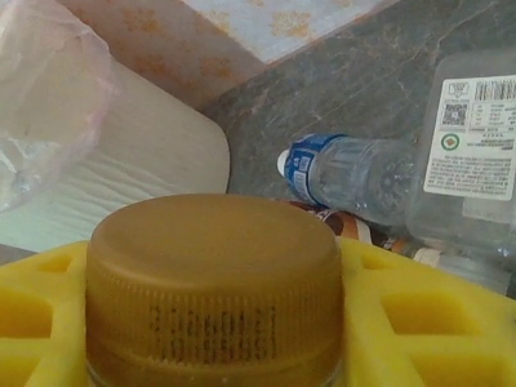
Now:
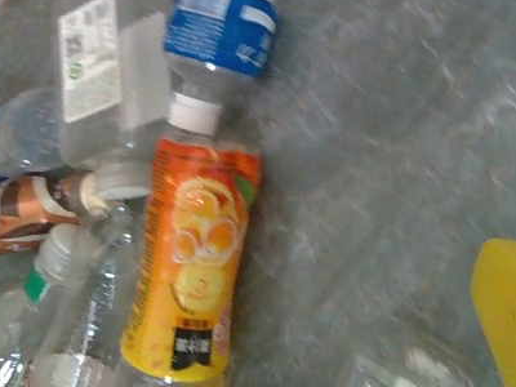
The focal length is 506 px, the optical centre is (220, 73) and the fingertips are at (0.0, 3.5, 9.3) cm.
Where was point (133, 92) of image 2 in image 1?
out of view
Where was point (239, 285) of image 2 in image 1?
out of view
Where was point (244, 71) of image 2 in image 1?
out of view
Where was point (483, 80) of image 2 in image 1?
out of view
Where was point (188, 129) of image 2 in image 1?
out of view
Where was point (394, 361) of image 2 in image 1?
out of view
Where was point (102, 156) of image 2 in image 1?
[457, 246]
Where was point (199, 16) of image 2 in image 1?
out of view
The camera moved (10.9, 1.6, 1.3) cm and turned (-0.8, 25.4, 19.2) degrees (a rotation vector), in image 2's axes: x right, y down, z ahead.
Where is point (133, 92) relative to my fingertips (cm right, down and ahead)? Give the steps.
Match in image 1: out of view, so can't triangulate
Depth ~ 33.2 cm
Right of the camera = (x - centre x) * depth / focal length = (133 - 220) * 33.2 / 506 = -5.7 cm
Down from the camera = (y - centre y) * depth / focal length = (92 - 73) * 33.2 / 506 = 1.2 cm
From the fingertips = (right, down, depth) - fingertips = (-5.7, 1.2, 33.2) - (0.0, 3.5, 9.3) = (-5.7, -2.3, 23.9) cm
Between the fingers? no
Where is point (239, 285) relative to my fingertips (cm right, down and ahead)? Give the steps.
Match in image 1: out of view, so can't triangulate
Depth ~ 31.2 cm
Right of the camera = (x - centre x) * depth / focal length = (239 - 220) * 31.2 / 506 = 1.2 cm
Down from the camera = (y - centre y) * depth / focal length = (285 - 73) * 31.2 / 506 = 13.1 cm
From the fingertips = (right, down, depth) - fingertips = (1.2, 13.1, 31.2) - (0.0, 3.5, 9.3) = (1.2, 9.6, 21.9) cm
Between the fingers? no
